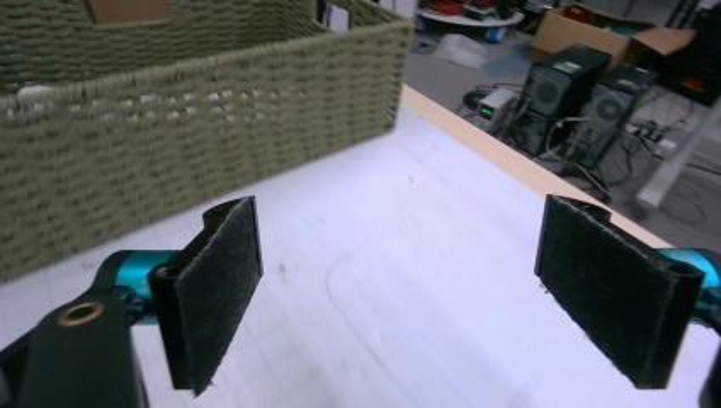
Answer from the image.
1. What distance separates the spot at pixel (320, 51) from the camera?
Approximately 11.9 in.
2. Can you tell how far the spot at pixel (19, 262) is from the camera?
Approximately 9.7 in.
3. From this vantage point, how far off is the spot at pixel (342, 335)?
Approximately 9.4 in.
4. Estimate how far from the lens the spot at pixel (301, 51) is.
Approximately 11.4 in.
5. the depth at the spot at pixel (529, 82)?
Approximately 57.9 in.
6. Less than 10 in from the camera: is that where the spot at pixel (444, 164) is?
No.
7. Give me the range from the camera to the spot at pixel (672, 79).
Approximately 86.0 in.
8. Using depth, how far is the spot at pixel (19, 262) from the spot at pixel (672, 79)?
Approximately 116.3 in.
